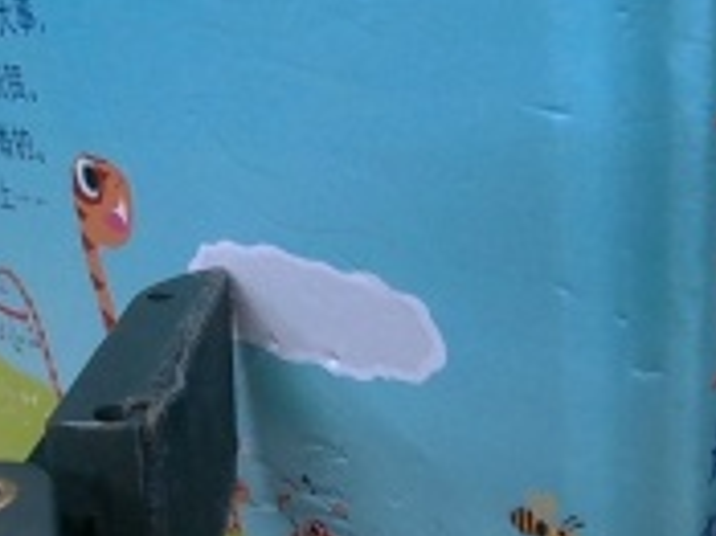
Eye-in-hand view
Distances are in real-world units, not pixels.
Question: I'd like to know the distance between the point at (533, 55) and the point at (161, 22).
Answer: 1.7in

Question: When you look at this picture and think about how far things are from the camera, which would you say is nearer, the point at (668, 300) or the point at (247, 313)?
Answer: the point at (668, 300)

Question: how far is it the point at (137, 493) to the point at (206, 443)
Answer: 0.5in

